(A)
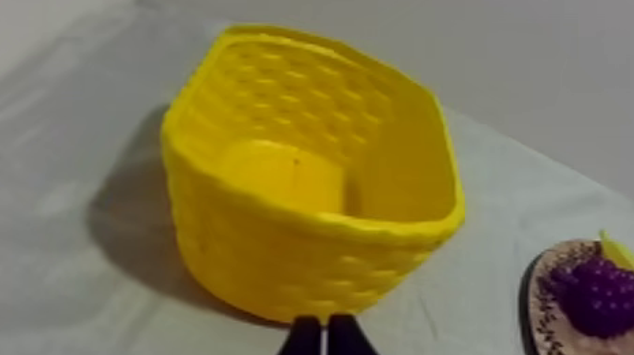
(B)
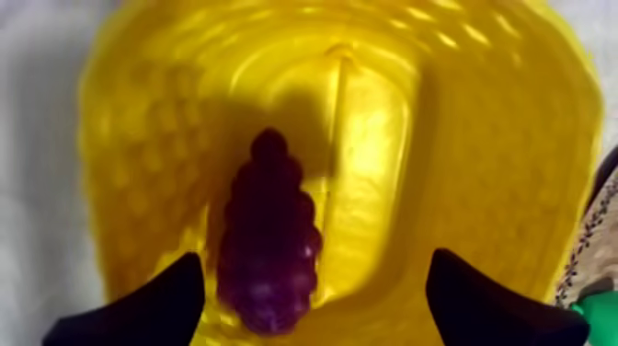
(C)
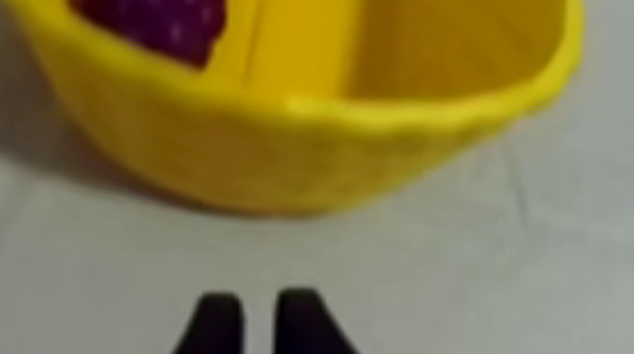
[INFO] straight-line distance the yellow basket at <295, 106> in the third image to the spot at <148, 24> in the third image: 3.3 in
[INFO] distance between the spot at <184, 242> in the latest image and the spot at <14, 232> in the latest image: 2.5 in
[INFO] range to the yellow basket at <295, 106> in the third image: 9.5 in
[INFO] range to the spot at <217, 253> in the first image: 12.2 in
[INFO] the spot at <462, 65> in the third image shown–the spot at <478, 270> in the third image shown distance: 3.2 in
